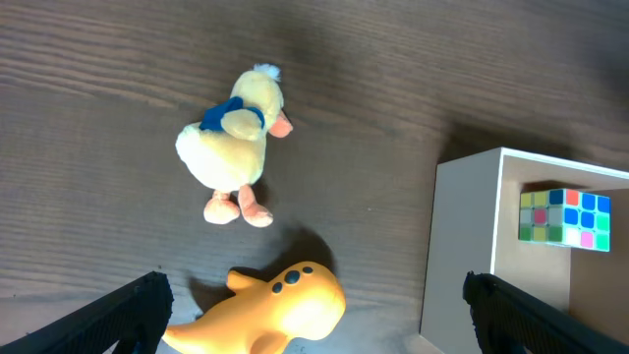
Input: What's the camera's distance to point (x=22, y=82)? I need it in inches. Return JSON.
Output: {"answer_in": 11.7}
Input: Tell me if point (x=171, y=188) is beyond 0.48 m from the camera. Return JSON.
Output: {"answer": false}
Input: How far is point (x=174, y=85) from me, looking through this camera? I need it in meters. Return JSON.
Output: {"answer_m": 0.322}
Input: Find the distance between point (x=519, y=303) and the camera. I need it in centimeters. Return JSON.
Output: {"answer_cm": 7.3}
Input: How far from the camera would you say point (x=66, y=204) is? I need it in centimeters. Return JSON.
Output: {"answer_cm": 29.3}
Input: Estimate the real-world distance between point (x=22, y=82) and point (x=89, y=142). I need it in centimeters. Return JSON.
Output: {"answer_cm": 8.3}
